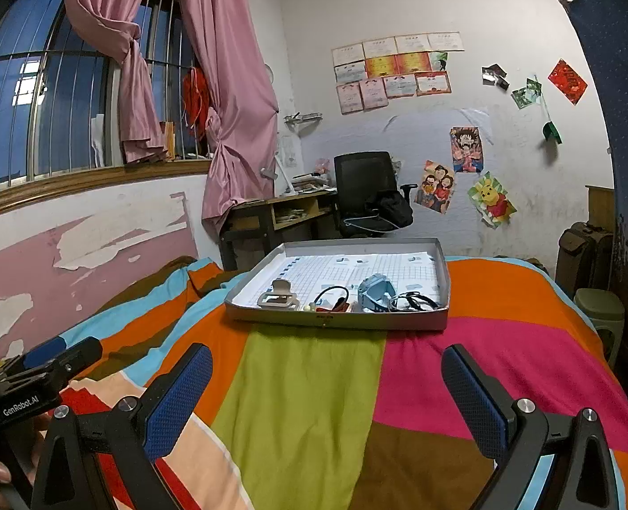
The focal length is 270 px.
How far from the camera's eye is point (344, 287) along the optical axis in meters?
0.454

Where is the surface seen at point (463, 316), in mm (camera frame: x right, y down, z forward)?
(203, 82, 326)

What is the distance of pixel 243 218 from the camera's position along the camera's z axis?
136.4cm

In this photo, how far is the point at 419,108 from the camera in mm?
1814

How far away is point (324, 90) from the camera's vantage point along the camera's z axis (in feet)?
6.871

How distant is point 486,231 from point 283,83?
83.63 inches

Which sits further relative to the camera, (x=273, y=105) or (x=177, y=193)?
(x=273, y=105)

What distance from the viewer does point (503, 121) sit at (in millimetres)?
1534

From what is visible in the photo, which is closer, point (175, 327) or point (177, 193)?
point (175, 327)

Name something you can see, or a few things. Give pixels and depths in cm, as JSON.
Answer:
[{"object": "striped cover", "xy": [314, 390], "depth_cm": 30.6}]

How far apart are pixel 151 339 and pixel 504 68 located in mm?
2700

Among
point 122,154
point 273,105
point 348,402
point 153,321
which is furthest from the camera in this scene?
point 273,105

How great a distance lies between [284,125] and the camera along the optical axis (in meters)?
2.125

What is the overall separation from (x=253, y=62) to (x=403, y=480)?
212.1 cm

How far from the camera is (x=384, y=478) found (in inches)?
7.61

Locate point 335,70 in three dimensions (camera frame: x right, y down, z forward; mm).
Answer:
(171, -1625, 1999)

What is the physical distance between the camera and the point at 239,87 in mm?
1469

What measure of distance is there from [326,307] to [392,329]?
116mm
